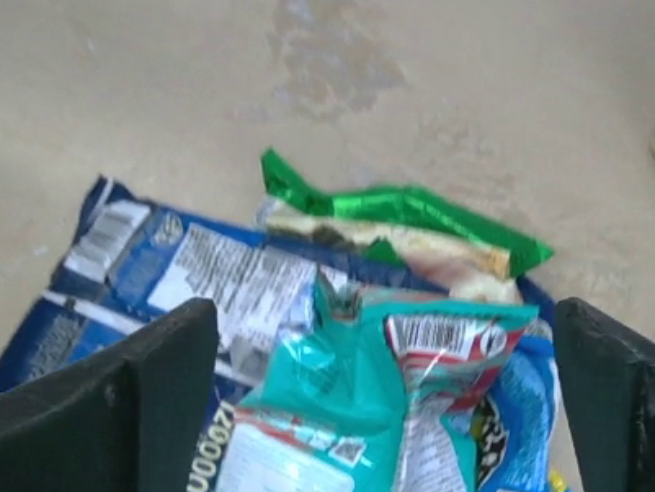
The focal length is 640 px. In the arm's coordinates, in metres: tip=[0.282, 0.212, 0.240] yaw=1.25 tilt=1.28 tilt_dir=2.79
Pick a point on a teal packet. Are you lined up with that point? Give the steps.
Teal packet: at (348, 484)
Where the gripper would land, going straight down: (352, 392)
Error right in the picture ≈ -0.001 m
Error up in the picture ≈ -0.034 m
Picture right, in the arm's axes = (cos(yaw), sin(yaw)) = (cos(1.25), sin(1.25)) = (0.315, 0.949)
Picture up, in the arm's axes = (-sin(yaw), cos(yaw)) = (-0.949, 0.315)
Move = error right × picture right + error up × picture up = -0.001 × (0.315, 0.949) + (-0.034) × (-0.949, 0.315) = (0.032, -0.012) m
Goal = tip + move = (0.282, 0.212) + (0.032, -0.012) = (0.314, 0.200) m
Distance to move = √(0.032² + (-0.012)²) = 0.034 m
Lined up (within 0.02 m)? 0.034 ≥ 0.02, so no
